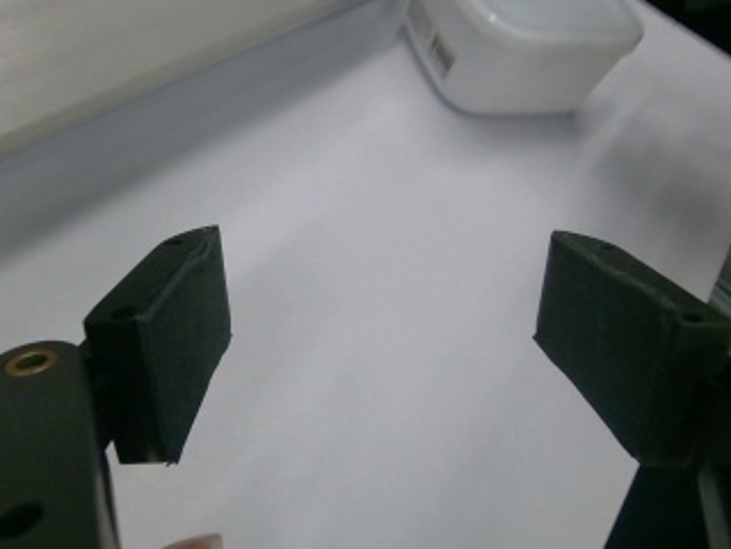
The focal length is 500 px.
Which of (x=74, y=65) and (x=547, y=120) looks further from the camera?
(x=547, y=120)

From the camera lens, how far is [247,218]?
0.234m

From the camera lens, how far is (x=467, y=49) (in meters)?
0.284

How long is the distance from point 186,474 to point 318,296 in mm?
90

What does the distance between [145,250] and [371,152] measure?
0.439ft

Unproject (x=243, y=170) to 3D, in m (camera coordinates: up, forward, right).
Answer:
(0.052, 0.248, -0.062)

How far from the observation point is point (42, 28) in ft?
0.776

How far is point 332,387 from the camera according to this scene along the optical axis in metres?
0.204

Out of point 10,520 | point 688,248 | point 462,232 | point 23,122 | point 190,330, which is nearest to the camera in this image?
point 10,520

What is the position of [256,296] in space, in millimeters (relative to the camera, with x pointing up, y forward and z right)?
(-9, 215, -47)

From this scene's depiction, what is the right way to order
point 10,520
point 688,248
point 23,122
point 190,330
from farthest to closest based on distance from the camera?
1. point 688,248
2. point 23,122
3. point 190,330
4. point 10,520

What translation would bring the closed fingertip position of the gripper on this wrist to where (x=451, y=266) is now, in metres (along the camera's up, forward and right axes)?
(-0.001, 0.146, 0.042)

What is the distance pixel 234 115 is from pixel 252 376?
5.71 inches

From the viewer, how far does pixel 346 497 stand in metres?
0.184

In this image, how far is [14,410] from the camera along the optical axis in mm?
61

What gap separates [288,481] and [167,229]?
0.119m

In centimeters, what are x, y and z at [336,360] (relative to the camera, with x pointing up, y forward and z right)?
(-3.6, 21.1, -1.2)

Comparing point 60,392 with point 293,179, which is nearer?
point 60,392

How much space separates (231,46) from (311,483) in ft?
0.764

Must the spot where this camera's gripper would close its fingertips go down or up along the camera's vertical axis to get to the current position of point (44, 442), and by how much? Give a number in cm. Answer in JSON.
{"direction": "down", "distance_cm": 2.4}

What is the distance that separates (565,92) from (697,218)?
0.407ft

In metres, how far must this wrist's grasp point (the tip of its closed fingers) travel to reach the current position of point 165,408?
0.052

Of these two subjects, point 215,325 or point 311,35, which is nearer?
point 215,325

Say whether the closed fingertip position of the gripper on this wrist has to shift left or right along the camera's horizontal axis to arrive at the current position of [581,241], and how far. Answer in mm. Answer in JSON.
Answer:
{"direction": "right", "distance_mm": 42}

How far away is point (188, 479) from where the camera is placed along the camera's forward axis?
6.77 inches

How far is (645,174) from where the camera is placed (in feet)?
1.126

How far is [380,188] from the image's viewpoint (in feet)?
0.879
